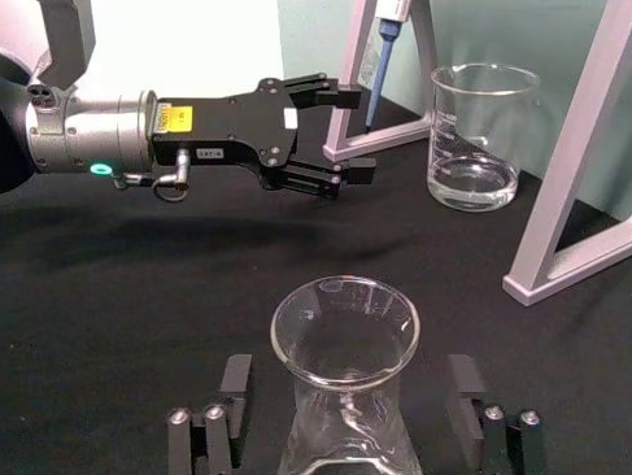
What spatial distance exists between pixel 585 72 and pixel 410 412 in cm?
22.9

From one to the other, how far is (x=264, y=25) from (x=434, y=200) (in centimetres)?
67.2

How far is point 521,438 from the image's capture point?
133 millimetres

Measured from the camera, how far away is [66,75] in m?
0.29

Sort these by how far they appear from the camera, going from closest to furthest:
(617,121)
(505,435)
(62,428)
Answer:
(505,435)
(62,428)
(617,121)

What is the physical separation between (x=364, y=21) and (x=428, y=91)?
6.11 inches

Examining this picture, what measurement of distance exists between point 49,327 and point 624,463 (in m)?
0.37

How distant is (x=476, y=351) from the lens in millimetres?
331

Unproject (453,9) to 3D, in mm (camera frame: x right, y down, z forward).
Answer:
(156, -259, 561)

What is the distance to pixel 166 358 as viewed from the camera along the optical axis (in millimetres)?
340

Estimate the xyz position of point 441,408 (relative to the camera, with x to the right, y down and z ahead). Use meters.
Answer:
(0.073, 0.098, 0.298)

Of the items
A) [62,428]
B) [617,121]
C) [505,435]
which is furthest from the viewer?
[617,121]

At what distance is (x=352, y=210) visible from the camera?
0.48 meters

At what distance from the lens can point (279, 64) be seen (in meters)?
1.05

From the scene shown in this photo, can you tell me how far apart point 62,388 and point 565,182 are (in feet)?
1.12

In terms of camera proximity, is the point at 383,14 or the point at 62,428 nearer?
the point at 62,428

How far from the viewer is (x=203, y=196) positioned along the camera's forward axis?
1.696ft

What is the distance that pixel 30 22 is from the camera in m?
0.86

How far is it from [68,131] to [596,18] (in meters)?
0.42

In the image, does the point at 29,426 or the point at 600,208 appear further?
the point at 600,208

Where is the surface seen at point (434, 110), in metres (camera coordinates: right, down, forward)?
(0.106, -0.114, 0.451)

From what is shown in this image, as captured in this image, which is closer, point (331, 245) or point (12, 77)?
point (12, 77)

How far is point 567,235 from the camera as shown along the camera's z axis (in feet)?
1.42
